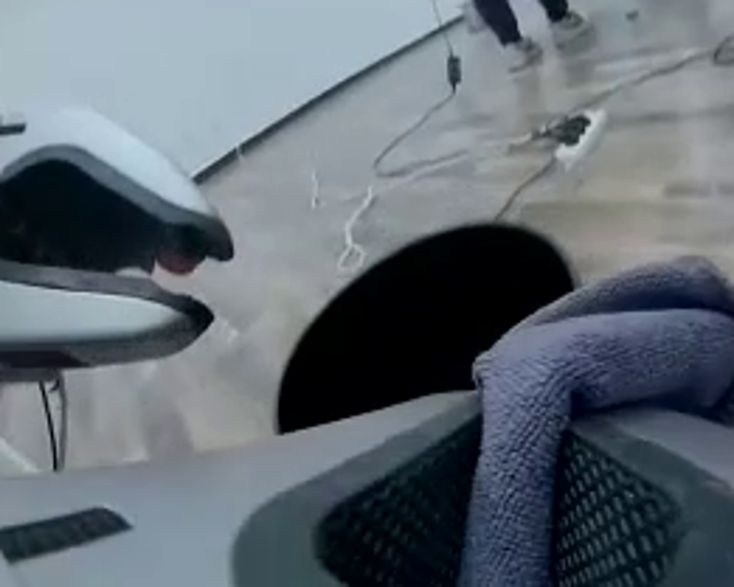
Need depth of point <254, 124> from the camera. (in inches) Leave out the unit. 135.5
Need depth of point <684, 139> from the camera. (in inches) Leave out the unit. 24.3
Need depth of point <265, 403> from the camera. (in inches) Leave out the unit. 31.0
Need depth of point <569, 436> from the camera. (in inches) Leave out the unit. 3.3
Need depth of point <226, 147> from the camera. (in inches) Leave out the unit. 134.8
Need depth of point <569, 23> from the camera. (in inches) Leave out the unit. 57.9
